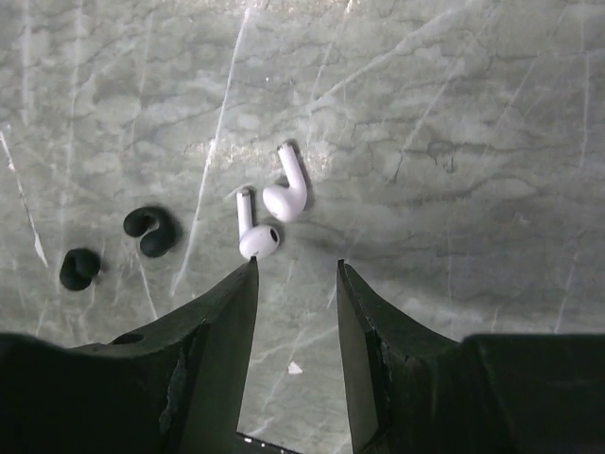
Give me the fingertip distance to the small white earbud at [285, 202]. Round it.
Approximately 3 cm.
